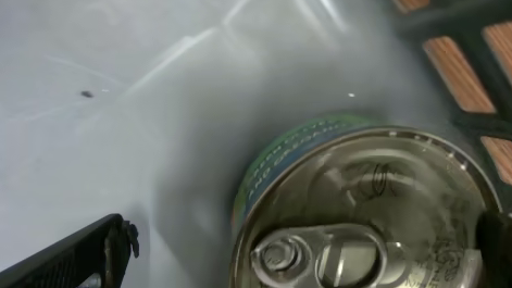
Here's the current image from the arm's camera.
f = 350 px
Input: From the wrist cam's point of view, where is the tin can relative to the gripper's aim, horizontally and vertically in centimeters?
Output: Right: 1.6 centimetres and up: 1.4 centimetres
Input: How far does the camera sit from the tin can in centimeters?
Output: 8.8 centimetres
